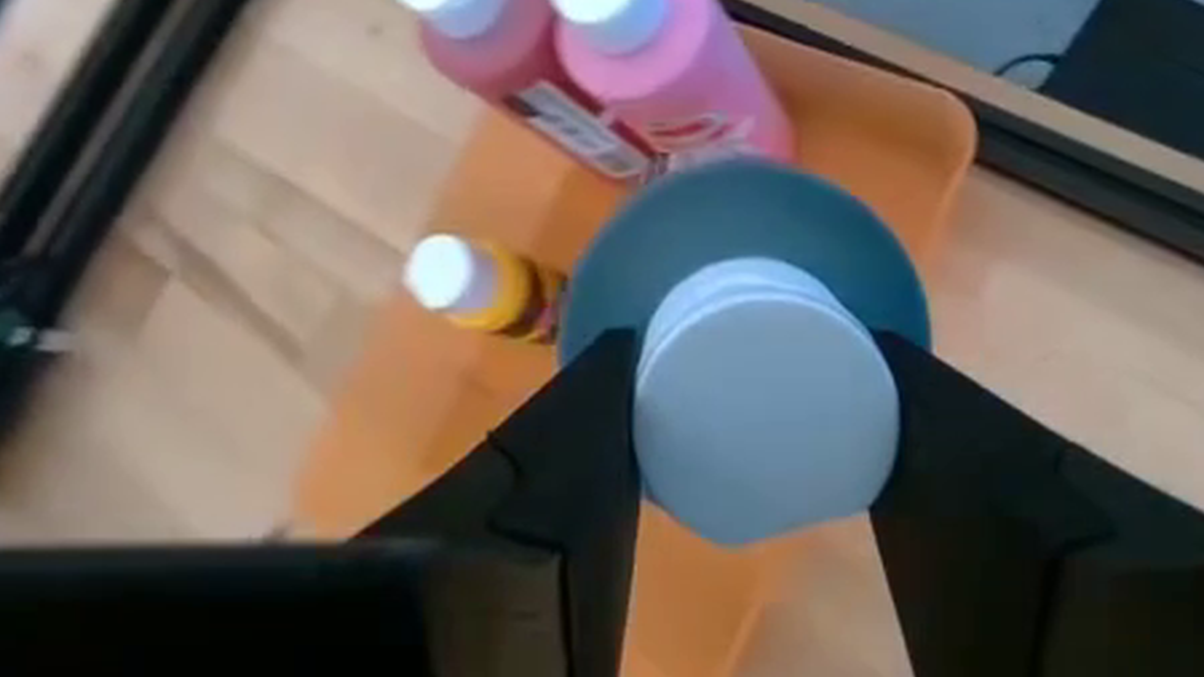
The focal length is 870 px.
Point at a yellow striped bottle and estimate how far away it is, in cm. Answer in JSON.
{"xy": [472, 290], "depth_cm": 30.7}
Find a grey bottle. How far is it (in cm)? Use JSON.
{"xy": [750, 346], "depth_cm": 8.9}
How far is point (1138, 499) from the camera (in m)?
0.065
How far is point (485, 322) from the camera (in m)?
0.327
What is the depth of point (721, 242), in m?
0.110
